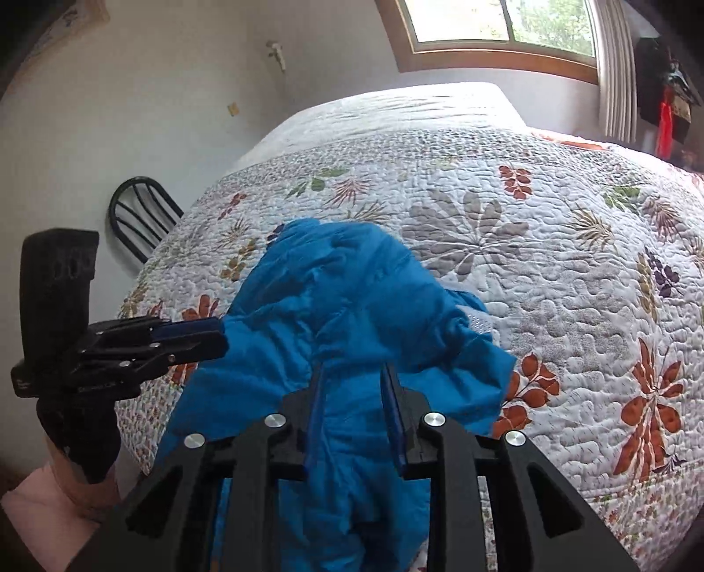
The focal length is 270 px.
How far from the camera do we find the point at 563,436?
14.5cm

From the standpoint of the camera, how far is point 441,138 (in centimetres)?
46.1

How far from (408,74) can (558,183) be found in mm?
1671

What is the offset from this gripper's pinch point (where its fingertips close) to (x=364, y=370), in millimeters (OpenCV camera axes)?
(7, 10, 46)

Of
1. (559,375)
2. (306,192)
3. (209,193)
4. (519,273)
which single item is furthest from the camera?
(209,193)

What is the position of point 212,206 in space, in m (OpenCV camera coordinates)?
(-0.391, -0.264, 0.653)

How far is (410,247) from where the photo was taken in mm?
312

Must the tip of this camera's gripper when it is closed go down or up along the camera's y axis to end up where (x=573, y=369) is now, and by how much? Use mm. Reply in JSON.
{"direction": "down", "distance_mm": 24}

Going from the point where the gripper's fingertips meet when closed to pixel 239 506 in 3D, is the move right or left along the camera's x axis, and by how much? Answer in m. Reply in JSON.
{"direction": "left", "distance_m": 0.027}

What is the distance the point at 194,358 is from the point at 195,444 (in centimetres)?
9.6

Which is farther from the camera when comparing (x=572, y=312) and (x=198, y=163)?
(x=198, y=163)

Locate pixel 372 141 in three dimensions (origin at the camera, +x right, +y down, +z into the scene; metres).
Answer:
(0.047, -0.364, 0.543)

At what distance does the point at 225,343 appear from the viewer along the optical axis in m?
0.160

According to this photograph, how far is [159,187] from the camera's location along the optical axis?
0.984 m

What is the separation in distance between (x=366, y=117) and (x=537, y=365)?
0.826m

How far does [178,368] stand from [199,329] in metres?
0.216

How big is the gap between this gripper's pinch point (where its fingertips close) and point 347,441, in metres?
0.051

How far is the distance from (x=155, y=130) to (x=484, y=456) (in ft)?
5.377

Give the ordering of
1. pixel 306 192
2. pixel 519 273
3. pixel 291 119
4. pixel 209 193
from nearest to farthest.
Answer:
1. pixel 519 273
2. pixel 306 192
3. pixel 209 193
4. pixel 291 119

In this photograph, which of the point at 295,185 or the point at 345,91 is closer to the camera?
the point at 295,185

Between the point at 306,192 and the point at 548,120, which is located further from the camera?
the point at 548,120

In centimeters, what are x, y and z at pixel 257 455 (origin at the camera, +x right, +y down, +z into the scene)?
(-2.6, 4.3, 6.3)

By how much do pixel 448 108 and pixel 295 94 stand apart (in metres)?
1.526

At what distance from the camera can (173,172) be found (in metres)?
1.090

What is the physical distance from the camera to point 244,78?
1312 mm

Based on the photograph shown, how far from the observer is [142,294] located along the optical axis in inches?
20.72

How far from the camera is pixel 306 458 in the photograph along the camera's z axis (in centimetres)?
6.8
